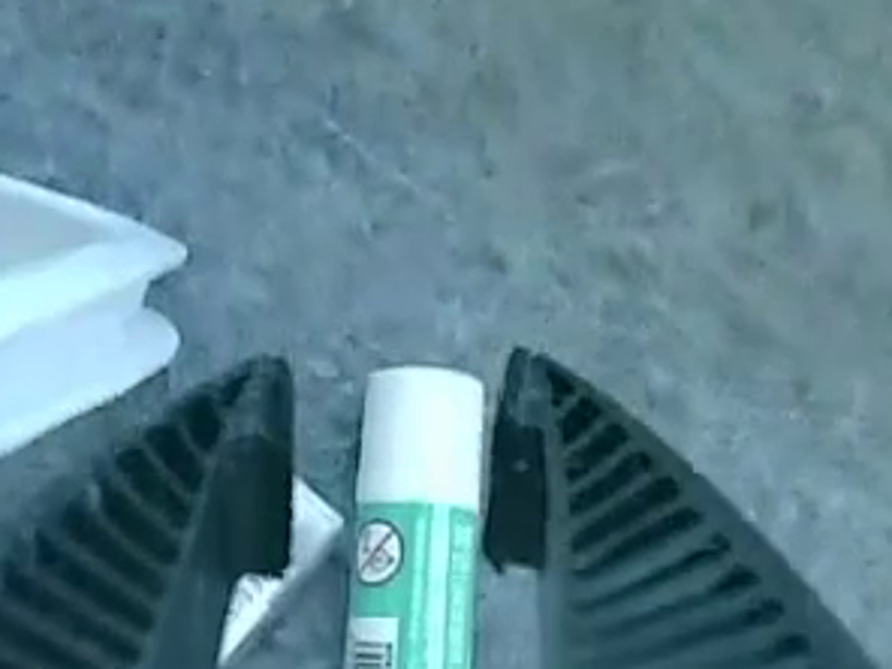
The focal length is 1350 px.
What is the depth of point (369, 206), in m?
0.256
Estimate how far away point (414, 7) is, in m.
0.275
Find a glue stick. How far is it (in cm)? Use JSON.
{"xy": [411, 619], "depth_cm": 20.6}
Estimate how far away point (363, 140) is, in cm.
26.2
